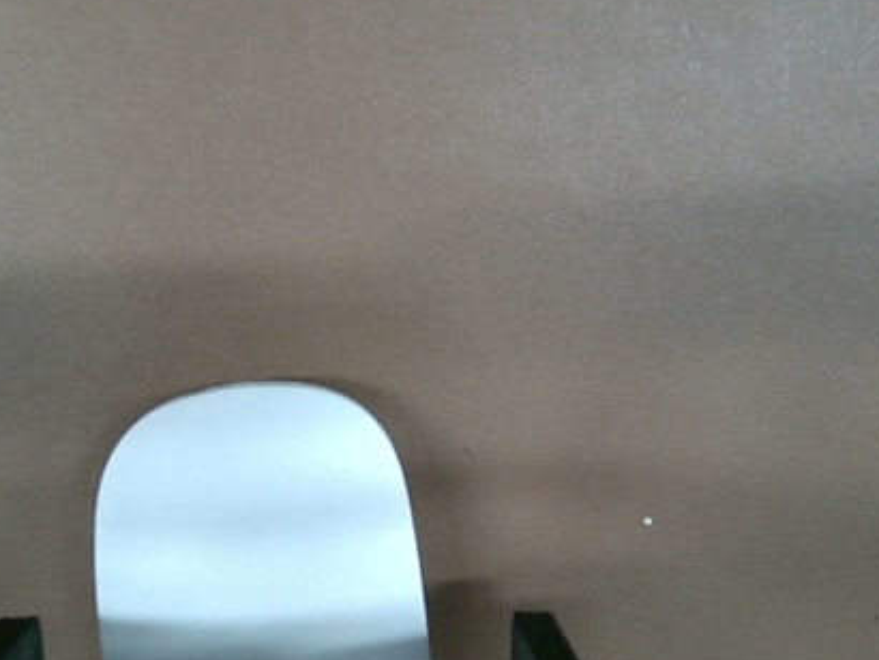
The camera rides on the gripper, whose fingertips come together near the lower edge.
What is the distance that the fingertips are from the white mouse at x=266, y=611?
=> 0.017 meters
